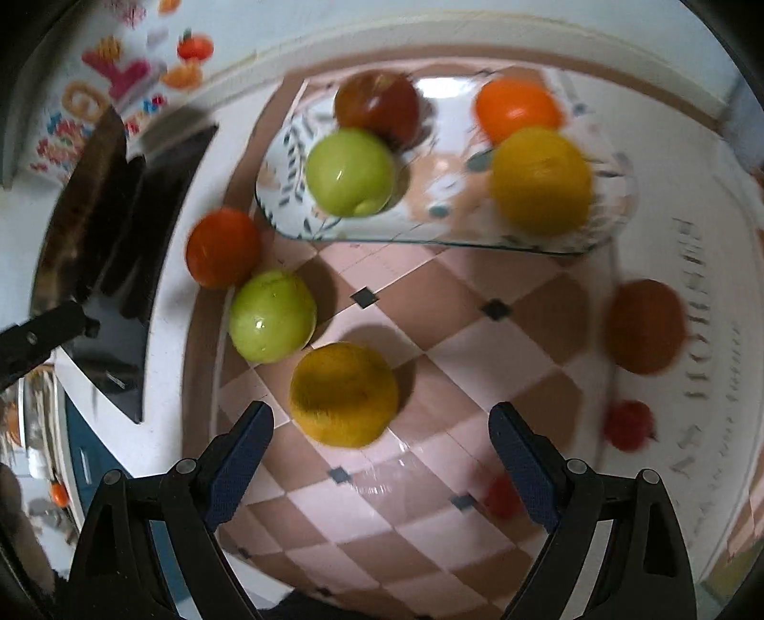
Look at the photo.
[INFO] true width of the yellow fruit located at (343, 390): 0.056 metres
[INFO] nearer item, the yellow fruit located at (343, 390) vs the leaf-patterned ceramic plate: the yellow fruit
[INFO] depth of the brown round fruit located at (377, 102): 0.148 metres
